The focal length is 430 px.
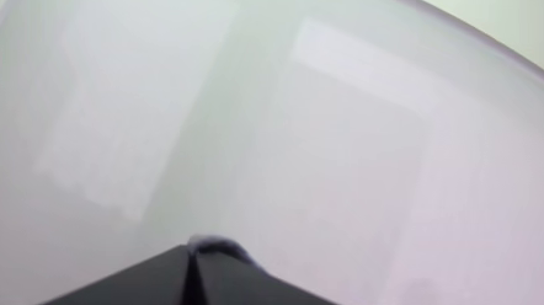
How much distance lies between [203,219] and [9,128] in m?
0.417

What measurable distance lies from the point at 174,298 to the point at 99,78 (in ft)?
2.529

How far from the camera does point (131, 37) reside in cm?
77.9

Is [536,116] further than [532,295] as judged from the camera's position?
Yes

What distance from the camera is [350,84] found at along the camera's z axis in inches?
32.05

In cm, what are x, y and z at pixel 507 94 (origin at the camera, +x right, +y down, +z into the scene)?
(55.1, -12.8, 86.7)

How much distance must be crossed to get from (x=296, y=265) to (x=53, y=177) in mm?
459

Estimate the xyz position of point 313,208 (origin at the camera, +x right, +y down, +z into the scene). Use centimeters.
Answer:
(7.4, 9.8, 74.4)

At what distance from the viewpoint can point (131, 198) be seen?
2.304ft

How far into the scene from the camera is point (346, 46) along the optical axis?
2.738 ft

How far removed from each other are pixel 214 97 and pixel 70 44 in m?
0.315

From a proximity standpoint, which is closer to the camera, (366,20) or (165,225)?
(165,225)

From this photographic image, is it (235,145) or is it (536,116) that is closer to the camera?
(235,145)

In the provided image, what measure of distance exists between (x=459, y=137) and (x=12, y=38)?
95.4cm

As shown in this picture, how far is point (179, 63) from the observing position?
777 millimetres

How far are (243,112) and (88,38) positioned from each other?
34.6 cm

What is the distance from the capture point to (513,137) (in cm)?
84.3

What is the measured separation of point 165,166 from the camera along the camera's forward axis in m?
0.725

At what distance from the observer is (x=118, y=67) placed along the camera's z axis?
2.493 feet

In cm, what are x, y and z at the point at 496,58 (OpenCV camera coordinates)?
(53.9, -21.2, 88.6)

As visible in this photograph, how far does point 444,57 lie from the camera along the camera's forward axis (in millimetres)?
863
